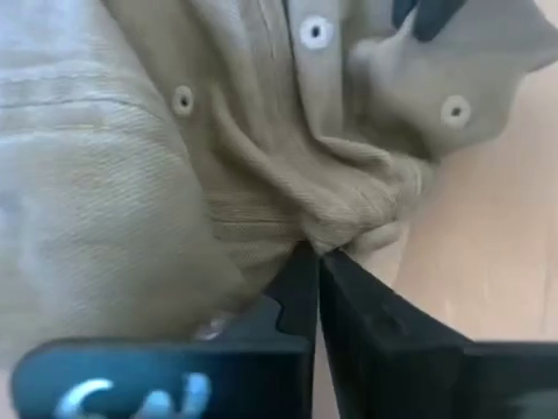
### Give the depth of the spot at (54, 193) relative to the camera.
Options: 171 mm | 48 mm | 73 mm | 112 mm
73 mm

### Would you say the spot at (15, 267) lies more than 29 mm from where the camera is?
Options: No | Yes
Yes

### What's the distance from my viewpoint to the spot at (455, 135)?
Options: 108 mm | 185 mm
108 mm

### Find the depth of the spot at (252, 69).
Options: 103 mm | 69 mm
103 mm

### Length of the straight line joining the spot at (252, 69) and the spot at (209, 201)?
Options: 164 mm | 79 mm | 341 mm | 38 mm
38 mm

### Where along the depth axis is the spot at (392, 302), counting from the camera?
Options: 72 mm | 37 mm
72 mm

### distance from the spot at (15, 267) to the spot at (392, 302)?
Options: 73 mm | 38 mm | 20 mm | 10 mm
73 mm

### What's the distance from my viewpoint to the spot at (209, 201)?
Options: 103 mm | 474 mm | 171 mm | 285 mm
103 mm

